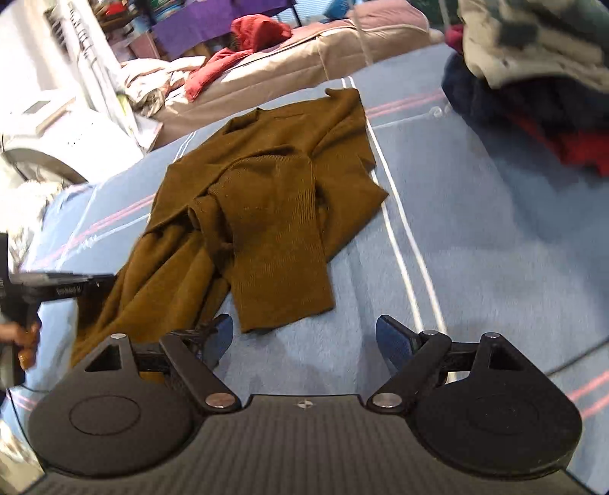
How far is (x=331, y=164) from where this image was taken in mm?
237

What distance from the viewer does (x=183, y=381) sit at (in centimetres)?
6.2

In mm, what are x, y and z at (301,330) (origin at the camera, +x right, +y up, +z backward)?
(-6, -46, -163)

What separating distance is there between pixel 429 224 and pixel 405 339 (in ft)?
0.34

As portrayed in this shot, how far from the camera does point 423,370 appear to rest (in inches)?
2.67

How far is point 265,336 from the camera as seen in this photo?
16.9cm

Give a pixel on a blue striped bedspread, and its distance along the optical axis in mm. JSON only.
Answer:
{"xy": [475, 236], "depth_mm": 157}

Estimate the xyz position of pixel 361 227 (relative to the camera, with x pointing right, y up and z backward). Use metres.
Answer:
(0.034, 0.017, -0.191)

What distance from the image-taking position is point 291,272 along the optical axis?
0.594ft

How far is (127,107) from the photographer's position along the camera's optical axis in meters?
0.93

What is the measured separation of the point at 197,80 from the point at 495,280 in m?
1.23

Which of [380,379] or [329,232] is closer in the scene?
[380,379]

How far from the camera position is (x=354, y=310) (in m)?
0.16

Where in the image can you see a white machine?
[50, 137]

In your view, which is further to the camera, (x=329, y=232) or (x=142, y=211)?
(x=142, y=211)

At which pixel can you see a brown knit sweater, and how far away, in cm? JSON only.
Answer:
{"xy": [266, 198], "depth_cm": 21.1}

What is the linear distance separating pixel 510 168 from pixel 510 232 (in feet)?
0.23

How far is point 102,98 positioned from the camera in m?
0.85

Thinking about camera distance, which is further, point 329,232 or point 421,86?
point 421,86
